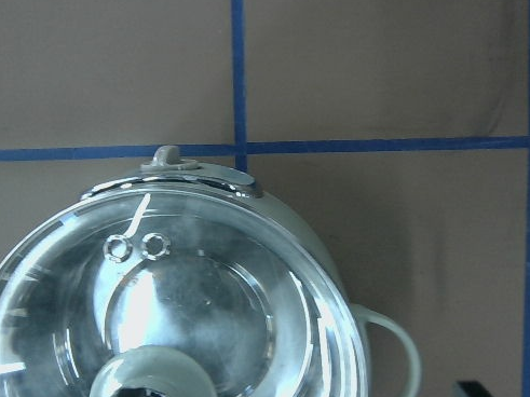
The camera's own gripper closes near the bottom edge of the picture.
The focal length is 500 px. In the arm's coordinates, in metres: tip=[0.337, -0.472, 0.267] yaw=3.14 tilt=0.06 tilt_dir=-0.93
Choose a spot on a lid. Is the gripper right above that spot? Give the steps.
Lid: at (175, 268)
Where the gripper would land: (286, 277)
Error right in the picture ≈ -0.084 m
Error up in the picture ≈ 0.006 m
Picture right, in the arm's axes = (cos(yaw), sin(yaw)) = (cos(3.14), sin(3.14)) = (-1.000, 0.002)
Picture up, in the arm's axes = (-sin(yaw), cos(yaw)) = (-0.002, -1.000)
Move = error right × picture right + error up × picture up = -0.084 × (-1.000, 0.002) + 0.006 × (-0.002, -1.000) = (0.084, -0.006) m
New position = tip + move = (0.337, -0.472) + (0.084, -0.006) = (0.421, -0.478) m
Distance to move = √(0.084² + (-0.006)²) = 0.084 m
Lined up (within 0.02 m)? 0.084 ≥ 0.02, so no
